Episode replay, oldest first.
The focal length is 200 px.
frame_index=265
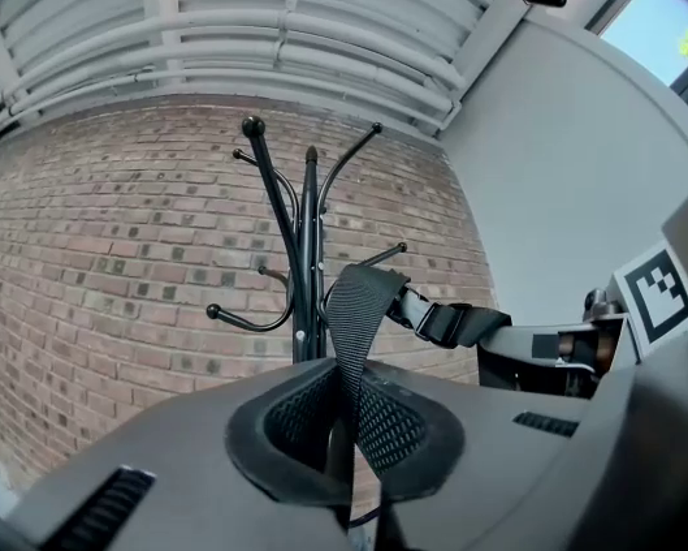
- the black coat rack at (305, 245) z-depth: 25 centimeters.
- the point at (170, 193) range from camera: 50 centimeters.
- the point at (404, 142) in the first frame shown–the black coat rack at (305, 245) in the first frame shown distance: 117 centimeters.
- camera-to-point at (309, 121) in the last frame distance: 82 centimeters.
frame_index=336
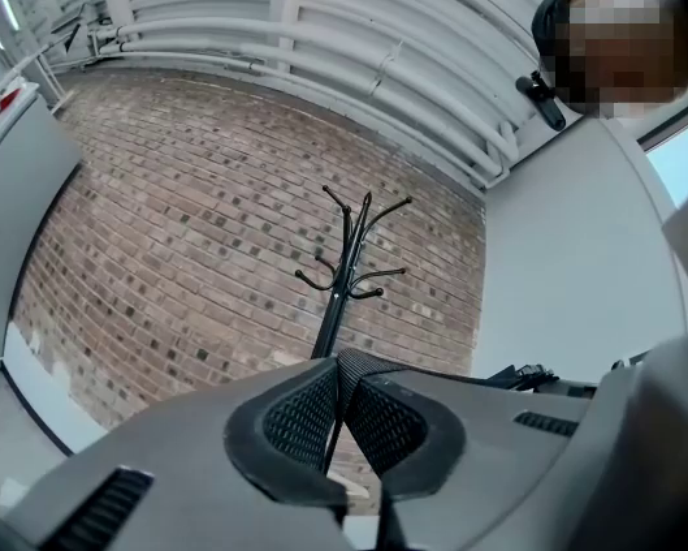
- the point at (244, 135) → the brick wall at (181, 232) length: 63 centimeters.
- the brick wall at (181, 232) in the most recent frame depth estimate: 68 centimeters.
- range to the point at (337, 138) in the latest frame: 103 centimeters.
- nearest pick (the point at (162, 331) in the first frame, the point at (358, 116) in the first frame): The point at (162, 331) in the first frame.
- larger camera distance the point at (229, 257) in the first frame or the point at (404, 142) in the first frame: The point at (404, 142) in the first frame.
